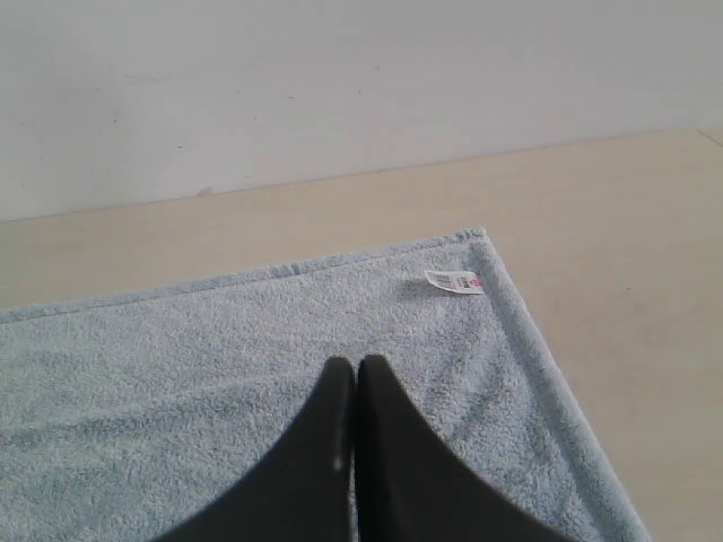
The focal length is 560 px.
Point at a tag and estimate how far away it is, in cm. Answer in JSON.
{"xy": [454, 281], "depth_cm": 46.5}
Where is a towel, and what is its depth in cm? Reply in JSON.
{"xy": [168, 360], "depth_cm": 42.6}
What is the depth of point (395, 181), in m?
0.659
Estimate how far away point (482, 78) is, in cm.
63.2
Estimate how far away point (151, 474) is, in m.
0.338
